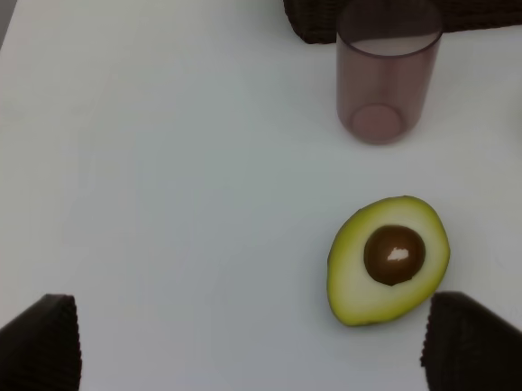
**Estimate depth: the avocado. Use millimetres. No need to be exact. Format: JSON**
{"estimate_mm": 289}

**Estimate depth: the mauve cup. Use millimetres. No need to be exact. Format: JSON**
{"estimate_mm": 326}

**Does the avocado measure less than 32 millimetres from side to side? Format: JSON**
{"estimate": false}

